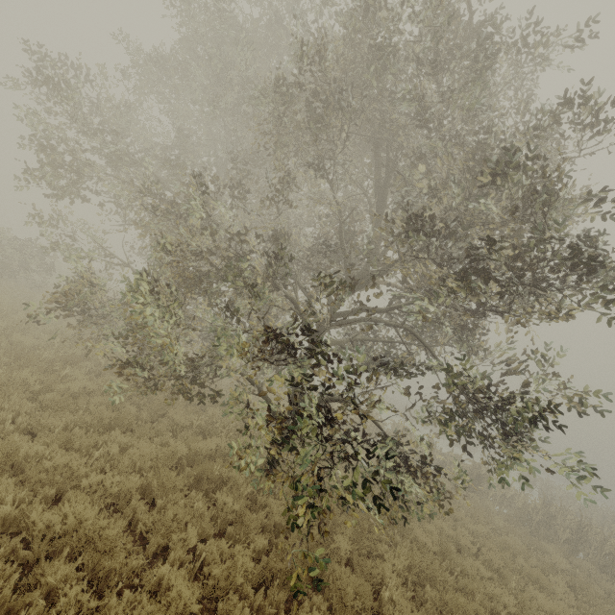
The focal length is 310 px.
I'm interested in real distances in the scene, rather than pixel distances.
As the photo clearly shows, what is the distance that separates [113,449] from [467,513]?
1285 cm

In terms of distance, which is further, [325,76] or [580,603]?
[580,603]

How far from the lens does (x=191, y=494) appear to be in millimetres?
5930

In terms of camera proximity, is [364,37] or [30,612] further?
[364,37]

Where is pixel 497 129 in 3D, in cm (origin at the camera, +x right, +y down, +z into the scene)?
(394, -370, 638)

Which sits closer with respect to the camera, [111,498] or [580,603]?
[111,498]

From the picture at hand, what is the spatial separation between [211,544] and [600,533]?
55.3 feet

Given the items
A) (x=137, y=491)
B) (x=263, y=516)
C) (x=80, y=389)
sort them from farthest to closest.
1. (x=80, y=389)
2. (x=263, y=516)
3. (x=137, y=491)

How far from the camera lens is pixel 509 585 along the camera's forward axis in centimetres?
793

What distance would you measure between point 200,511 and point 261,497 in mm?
1341

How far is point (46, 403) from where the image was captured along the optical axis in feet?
21.5

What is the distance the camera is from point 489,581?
768 centimetres

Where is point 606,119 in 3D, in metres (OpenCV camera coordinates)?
(4.48, -2.81, 4.60)

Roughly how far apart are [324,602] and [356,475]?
291cm

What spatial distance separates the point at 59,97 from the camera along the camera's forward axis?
29.4 feet

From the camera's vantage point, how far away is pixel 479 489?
50.5 feet

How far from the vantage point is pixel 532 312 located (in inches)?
207

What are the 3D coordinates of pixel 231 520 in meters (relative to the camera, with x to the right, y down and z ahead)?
(-1.46, 4.08, 5.89)

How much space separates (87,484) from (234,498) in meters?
2.73

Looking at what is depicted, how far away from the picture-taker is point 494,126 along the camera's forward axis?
6.15 metres

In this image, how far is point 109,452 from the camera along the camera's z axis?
6246 mm

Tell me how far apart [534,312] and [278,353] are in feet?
14.4

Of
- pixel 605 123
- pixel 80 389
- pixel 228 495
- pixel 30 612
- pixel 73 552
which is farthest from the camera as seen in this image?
pixel 80 389
